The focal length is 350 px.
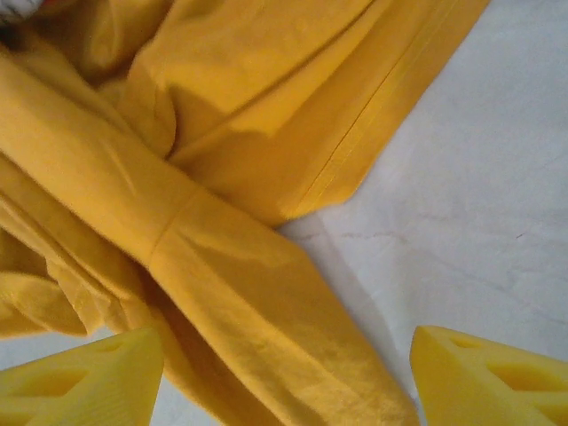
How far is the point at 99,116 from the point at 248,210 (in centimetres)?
9.2

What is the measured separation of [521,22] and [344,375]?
19.4 centimetres

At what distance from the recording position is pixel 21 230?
162 mm

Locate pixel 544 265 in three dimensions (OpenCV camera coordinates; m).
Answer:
(0.128, 0.025, 0.167)

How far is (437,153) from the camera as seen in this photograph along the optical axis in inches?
7.04

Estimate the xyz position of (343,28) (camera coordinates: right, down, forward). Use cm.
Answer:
(3.3, -9.8, 18.3)

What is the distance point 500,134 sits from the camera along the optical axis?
0.562 ft

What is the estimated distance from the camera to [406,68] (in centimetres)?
17.7

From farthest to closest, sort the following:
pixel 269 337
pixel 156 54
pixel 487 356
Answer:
pixel 156 54 → pixel 269 337 → pixel 487 356

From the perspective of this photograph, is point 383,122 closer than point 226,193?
Yes

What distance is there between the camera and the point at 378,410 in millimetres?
174

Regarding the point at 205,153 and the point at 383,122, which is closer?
the point at 383,122

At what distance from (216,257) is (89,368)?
0.101 m

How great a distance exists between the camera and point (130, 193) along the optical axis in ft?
0.524

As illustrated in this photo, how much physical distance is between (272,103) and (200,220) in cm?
7.8

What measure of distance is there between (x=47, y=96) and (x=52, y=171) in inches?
1.38

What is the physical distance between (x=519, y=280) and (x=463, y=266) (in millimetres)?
26

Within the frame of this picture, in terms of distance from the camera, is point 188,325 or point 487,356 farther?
point 188,325

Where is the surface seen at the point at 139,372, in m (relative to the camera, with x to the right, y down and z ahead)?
(-0.031, 0.035, 0.077)

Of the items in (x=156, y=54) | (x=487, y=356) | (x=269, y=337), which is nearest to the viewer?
(x=487, y=356)

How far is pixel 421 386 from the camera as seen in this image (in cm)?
8.5

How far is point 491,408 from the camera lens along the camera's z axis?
0.059 meters

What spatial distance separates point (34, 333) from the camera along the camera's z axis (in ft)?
0.739
